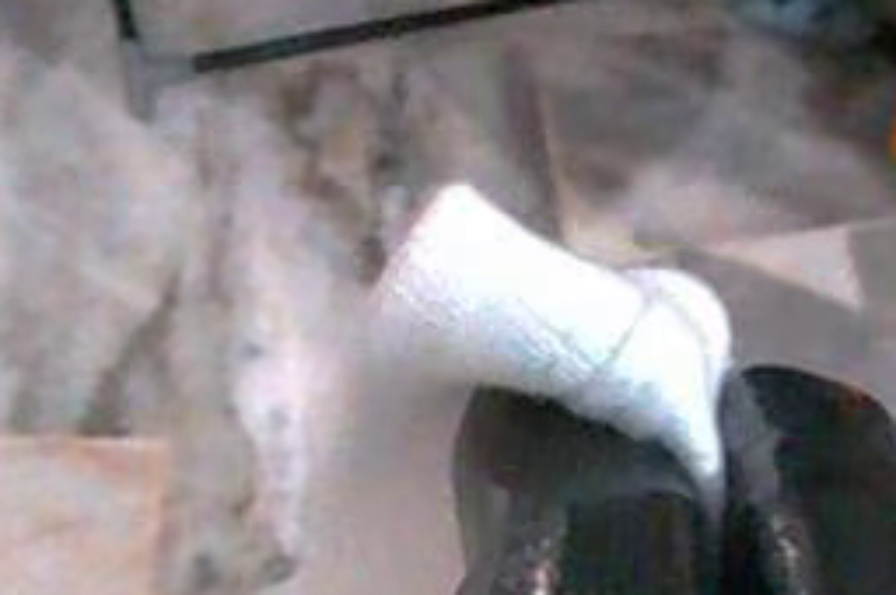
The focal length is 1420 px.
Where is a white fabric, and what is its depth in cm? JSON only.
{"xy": [481, 302], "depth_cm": 8.4}
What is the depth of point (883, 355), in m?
1.073
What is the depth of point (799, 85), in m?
1.299
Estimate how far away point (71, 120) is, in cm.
111.5
